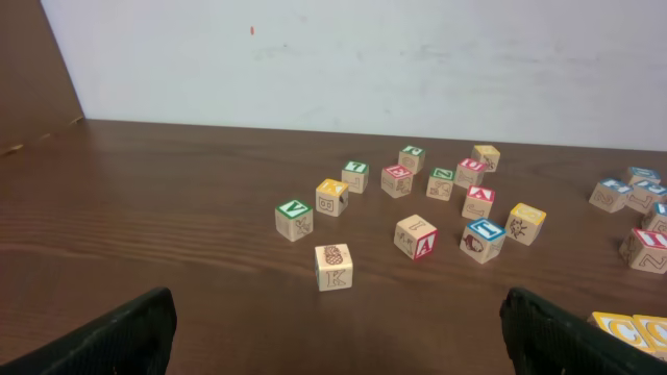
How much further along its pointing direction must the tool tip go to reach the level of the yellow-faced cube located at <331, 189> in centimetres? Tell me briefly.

Approx. 28.6 cm.

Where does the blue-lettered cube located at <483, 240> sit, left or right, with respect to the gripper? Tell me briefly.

I'd say right.

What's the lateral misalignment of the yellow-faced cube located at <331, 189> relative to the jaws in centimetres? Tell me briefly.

That's 0.4 cm left.

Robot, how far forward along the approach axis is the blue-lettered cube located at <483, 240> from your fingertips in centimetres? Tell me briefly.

20.5 cm forward.

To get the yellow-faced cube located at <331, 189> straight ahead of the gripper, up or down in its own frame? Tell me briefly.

You'd move down.

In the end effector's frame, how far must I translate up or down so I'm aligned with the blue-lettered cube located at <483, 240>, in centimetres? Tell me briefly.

Move 11.9 cm down.

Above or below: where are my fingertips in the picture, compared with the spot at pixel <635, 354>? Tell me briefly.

The fingertips appear above the spot at pixel <635, 354> in the picture.

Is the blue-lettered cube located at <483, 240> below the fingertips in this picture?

No.

